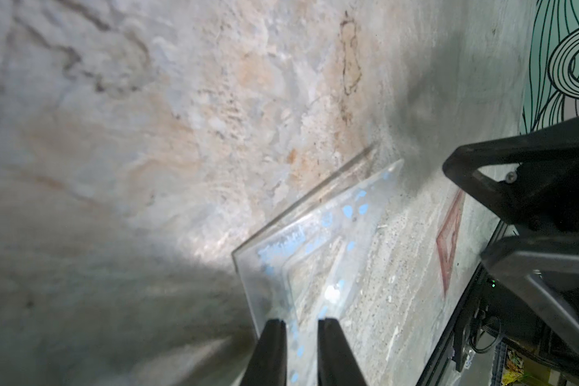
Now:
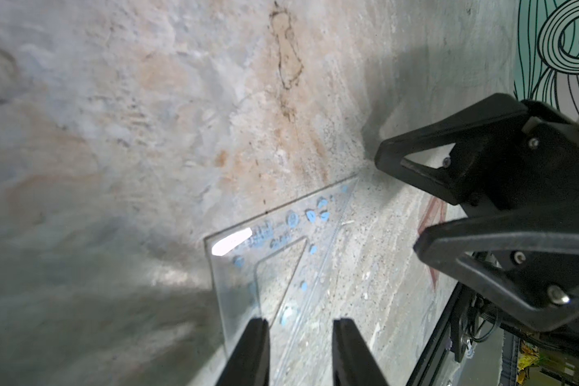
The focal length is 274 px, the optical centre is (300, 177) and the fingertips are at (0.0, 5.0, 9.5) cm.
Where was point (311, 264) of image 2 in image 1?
[350, 264]
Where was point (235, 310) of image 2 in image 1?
[288, 302]
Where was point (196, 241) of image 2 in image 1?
[266, 232]
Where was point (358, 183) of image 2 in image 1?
[393, 189]
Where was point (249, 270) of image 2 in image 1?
[302, 264]
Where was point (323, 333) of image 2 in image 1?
[354, 331]
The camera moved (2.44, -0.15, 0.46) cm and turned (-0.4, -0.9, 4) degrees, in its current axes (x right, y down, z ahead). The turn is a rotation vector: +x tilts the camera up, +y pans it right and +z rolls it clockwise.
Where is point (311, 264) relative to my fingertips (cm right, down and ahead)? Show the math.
In image 1: (350, 264)
Lens distortion: small
Corrected for the turn = (350, 264) rotated by (0.4, 0.9, -4) degrees = (360, 258)
Disparity in x = 360 - 311 = 49 px
Pixels from centre = 360 - 300 = 60 px
Depth = (focal length × move right - pixels from centre × move ahead) / disparity = (274 × 2.44 - 60 × 0.46) / 49 = (668.56 - 27.6) / 49 = 640.96 / 49 = 13.1 cm
Right of the camera ≈ 0.5 cm
Down from the camera ≈ 3.9 cm
Offset = (right, down, depth) - fingertips = (0.5, 3.9, 13.1) - (0.0, 5.0, 9.5) = (0.5, -1.1, 3.6) cm
Between the fingers? no
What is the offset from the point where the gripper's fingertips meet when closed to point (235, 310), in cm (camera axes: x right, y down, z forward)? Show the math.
In image 1: (288, 302)
Lens distortion: small
Corrected for the turn = (288, 302) rotated by (0.4, 0.9, -4) degrees = (301, 300)
Disparity in x = 301 - 235 = 66 px
Pixels from centre = 301 - 300 = 1 px
Depth = (focal length × move right - pixels from centre × move ahead) / disparity = (274 × 2.44 - 1 × 0.46) / 66 = (668.56 - 0.46) / 66 = 668.1 / 66 = 10.1 cm
Right of the camera ≈ -2.4 cm
Down from the camera ≈ 4.6 cm
Offset = (right, down, depth) - fingertips = (-2.4, 4.6, 10.1) - (0.0, 5.0, 9.5) = (-2.4, -0.4, 0.6) cm
Between the fingers? maybe
